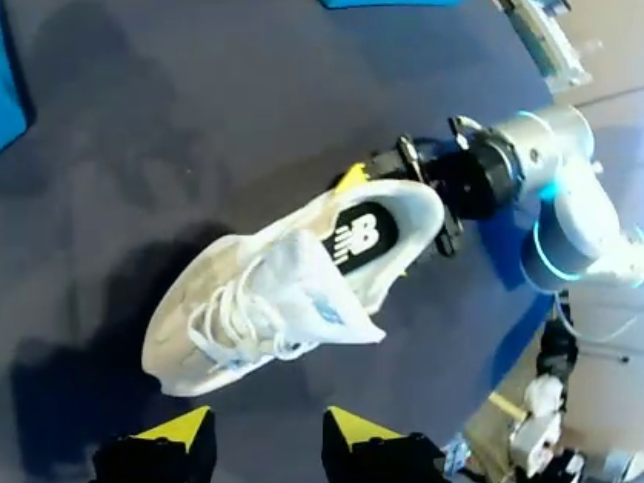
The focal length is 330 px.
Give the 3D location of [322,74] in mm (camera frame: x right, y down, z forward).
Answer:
(7, -206, 365)

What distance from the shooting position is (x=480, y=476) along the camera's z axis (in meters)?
0.921

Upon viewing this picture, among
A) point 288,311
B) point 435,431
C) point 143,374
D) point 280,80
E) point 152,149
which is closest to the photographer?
point 288,311

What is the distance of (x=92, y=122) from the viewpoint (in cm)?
25.3

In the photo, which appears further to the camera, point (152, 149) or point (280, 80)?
point (280, 80)

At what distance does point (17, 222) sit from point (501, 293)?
2.130 feet

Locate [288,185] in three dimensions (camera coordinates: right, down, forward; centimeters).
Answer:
(-3.4, -5.8, 33.2)

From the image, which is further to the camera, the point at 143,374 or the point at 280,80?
the point at 280,80

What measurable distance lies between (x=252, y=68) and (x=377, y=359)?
36.4cm

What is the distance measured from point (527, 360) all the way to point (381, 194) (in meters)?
2.149

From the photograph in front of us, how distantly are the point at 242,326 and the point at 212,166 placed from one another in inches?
6.64

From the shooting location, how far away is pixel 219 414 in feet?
0.919

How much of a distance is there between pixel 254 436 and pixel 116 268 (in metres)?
0.223

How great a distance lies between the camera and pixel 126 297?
0.841 feet

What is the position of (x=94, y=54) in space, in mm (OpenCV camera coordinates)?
(-238, -225, 254)

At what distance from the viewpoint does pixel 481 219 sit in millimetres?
286

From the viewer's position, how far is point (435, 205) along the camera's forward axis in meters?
0.257

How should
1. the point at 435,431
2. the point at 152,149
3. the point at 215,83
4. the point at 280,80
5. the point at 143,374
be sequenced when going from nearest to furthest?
the point at 143,374 → the point at 152,149 → the point at 215,83 → the point at 280,80 → the point at 435,431

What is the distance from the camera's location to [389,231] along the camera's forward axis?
0.325 metres

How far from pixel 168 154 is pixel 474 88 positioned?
0.515 metres

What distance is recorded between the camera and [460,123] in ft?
1.081

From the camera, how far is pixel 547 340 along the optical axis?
180.5 centimetres

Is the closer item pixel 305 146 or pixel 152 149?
pixel 152 149
